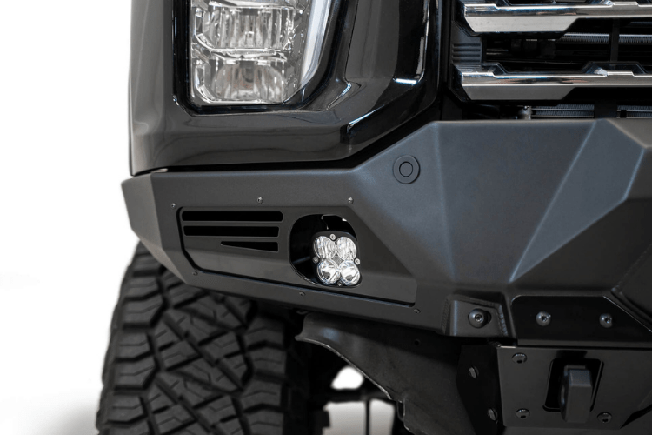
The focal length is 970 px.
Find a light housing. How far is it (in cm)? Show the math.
Location: (335, 258)
Endpoints: (325, 232), (348, 286)
Size in the image = sqrt((348 - 325)^2 + (286 - 232)^2) = 59 px
Actual size ≈ 9.4 cm
Distance = focal length * actual size / size in the image = 970 * 9.4 / 59 = 154.5 cm
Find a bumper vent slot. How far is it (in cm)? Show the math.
Location: (230, 230)
Endpoints: (182, 230), (280, 230)
Size in the image = 280 - 182 = 98 px
Actual size ≈ 16.2 cm
Distance = focal length * actual size / size in the image = 970 * 16.2 / 98 = 160.3 cm
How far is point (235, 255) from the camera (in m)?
1.600
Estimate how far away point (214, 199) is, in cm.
155.5
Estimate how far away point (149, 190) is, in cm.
160.8
